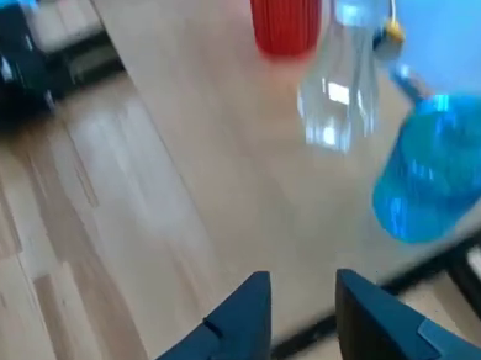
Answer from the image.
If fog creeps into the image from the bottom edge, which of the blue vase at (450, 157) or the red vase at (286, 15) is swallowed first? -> The blue vase.
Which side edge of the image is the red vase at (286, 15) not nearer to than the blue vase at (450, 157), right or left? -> Right.
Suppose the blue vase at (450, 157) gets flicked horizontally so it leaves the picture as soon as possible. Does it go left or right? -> Right.
